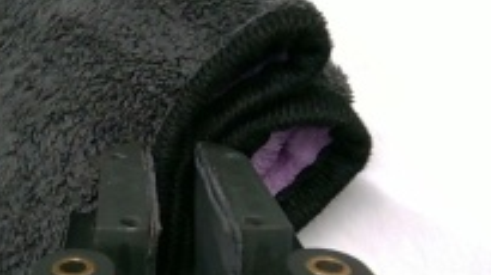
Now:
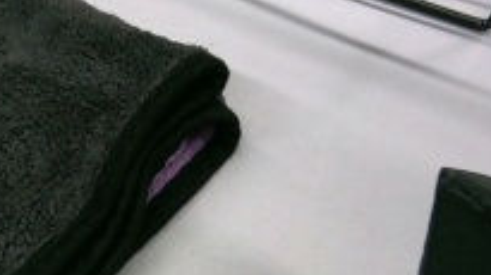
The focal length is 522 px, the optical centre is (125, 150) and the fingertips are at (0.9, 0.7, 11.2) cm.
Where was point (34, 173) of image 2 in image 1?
[72, 184]
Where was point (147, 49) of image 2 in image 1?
[243, 9]
